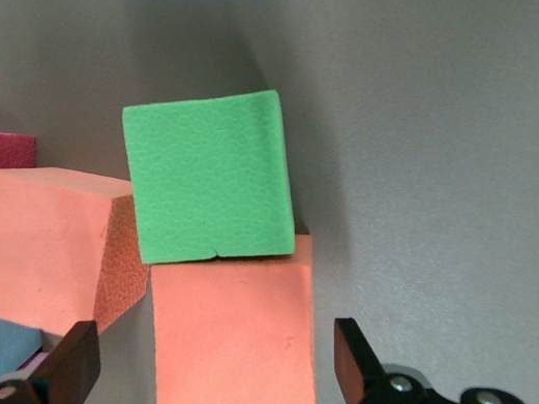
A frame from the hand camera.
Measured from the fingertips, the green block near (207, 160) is 70 mm away.
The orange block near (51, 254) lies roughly 70 mm from the fingertips.
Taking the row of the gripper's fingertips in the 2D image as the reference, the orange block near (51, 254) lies above it.
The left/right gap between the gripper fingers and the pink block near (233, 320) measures 7 mm to the right.
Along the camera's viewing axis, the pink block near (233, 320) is 146 mm out.
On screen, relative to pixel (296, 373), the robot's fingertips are higher.
